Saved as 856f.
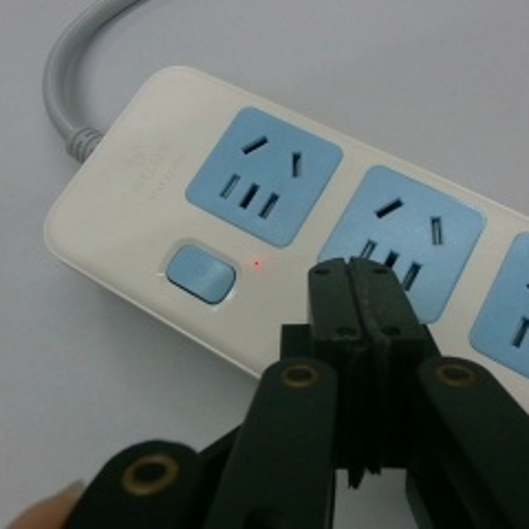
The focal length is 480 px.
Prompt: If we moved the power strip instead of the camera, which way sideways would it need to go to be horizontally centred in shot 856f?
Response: left

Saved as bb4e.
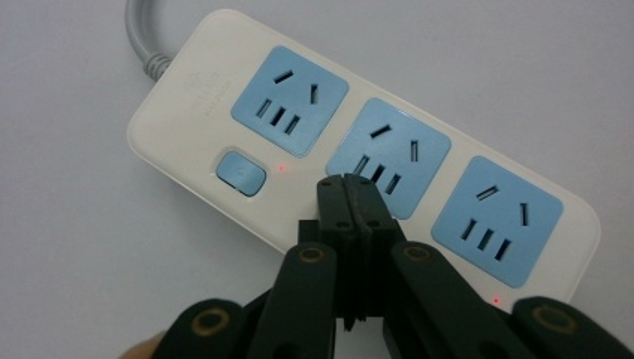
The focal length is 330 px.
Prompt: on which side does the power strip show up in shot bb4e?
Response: left

